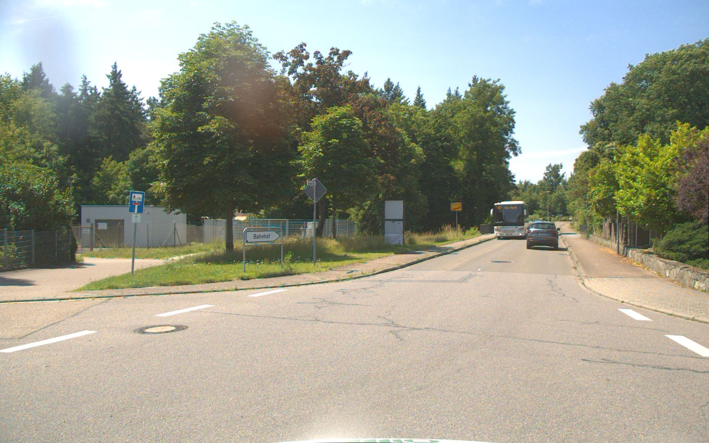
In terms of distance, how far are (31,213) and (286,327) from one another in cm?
2058

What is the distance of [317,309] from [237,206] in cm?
1559

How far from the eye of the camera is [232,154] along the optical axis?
2312 centimetres

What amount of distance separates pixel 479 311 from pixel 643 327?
102 inches

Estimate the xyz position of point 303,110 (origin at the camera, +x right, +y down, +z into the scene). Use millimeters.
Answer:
(-3229, -5762, 33722)

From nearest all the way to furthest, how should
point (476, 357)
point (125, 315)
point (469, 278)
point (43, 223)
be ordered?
point (476, 357) < point (125, 315) < point (469, 278) < point (43, 223)

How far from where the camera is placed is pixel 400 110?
3039 inches

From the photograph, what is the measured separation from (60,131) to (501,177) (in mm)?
55822

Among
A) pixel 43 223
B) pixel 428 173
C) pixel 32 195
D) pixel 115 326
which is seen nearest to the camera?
pixel 115 326

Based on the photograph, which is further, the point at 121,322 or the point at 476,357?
the point at 121,322

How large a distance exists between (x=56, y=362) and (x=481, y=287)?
10056 mm

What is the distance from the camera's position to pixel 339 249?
27880 millimetres

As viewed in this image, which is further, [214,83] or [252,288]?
[214,83]

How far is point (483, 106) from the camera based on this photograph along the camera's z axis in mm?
71810

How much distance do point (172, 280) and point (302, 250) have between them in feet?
30.8

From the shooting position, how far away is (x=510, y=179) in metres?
74.6

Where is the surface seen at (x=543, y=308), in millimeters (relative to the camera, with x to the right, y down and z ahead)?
(3367, 1587, 10994)

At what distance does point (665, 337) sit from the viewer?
8138 mm

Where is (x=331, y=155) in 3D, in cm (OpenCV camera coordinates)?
(-146, -294, 2975)

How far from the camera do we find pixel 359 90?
3552 centimetres

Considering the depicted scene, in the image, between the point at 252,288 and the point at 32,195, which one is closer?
the point at 252,288

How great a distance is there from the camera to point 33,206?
25376mm

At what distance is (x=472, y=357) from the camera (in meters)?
6.76
